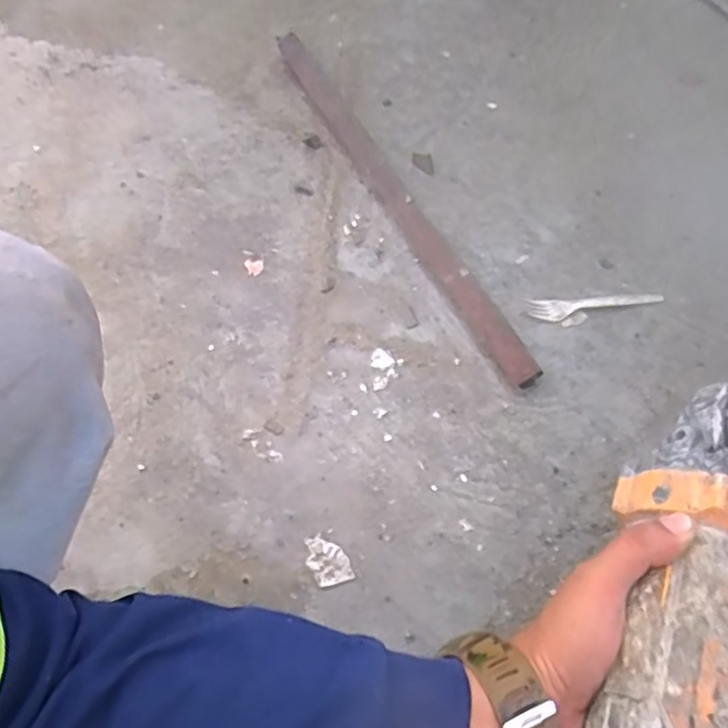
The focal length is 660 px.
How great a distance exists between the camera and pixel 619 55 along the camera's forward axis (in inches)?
33.32

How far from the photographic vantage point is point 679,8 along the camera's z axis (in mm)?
864

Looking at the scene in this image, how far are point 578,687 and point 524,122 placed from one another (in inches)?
26.78

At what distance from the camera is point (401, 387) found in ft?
2.17

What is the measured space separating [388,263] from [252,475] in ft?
0.90

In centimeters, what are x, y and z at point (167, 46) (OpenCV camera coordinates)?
(-26.8, -43.3, 89.7)

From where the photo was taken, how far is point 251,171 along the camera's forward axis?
2.618 feet

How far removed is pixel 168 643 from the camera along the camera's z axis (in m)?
0.28

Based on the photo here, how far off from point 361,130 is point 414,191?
11.3 cm

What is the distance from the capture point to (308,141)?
0.81 metres

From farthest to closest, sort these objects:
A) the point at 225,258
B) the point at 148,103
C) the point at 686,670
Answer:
the point at 148,103
the point at 225,258
the point at 686,670

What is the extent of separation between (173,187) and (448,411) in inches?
16.97

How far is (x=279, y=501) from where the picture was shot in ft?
2.01

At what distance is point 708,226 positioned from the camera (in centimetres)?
73.0

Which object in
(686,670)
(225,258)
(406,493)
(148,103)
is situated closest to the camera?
(686,670)

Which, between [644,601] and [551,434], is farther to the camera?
[551,434]

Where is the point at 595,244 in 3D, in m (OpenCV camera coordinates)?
(0.257, -0.132, 0.727)

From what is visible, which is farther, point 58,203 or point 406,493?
point 58,203

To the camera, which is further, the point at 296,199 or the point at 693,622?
the point at 296,199

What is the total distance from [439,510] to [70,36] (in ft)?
2.76

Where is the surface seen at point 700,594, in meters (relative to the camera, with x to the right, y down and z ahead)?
(0.157, 0.108, 0.306)

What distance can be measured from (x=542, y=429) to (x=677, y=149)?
1.327 feet

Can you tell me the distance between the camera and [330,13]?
0.91 metres
